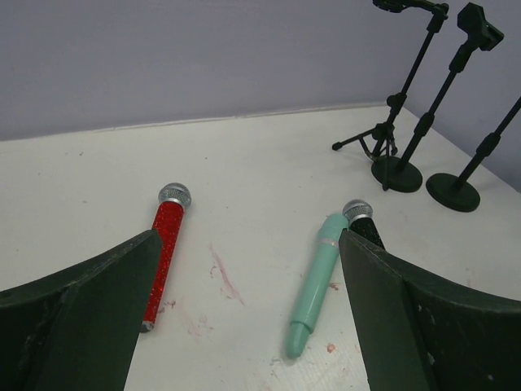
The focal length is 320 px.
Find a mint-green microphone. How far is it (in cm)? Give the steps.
Pixel: (306, 311)
Opposite edges: (305, 282), (326, 289)
Size in the image = sqrt((326 - 305)**2 + (289 - 282)**2) = 22 px
Actual size ~ 3.0 cm
Depth = focal length * actual size / size in the image = 320 * 3.0 / 22 = 43.6 cm
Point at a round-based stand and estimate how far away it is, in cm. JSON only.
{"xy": [466, 199], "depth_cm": 64.9}
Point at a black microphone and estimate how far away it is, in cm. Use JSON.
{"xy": [356, 211], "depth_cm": 53.0}
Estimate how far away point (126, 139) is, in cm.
64.6
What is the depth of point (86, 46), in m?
0.553
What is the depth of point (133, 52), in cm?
59.1
